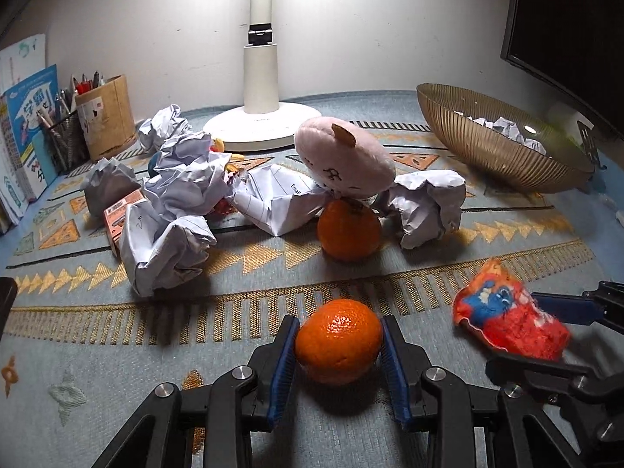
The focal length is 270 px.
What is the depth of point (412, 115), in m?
0.398
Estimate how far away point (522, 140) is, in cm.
30.3
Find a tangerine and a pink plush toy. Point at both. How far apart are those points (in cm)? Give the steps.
Tangerine: at (339, 341), depth: about 9.6 cm
Pink plush toy: at (343, 162), depth: about 11.6 cm
Offset in the image plane: about 7.4 cm
Depth offset = 11.6 - 9.6 = 2.0 cm
Straight-line distance = sqrt(offset in the image plane^2 + depth offset^2) = sqrt(7.4^2 + 2.0^2) = 7.7 cm
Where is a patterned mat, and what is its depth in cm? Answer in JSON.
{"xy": [124, 355], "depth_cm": 10.9}
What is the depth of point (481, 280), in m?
0.143
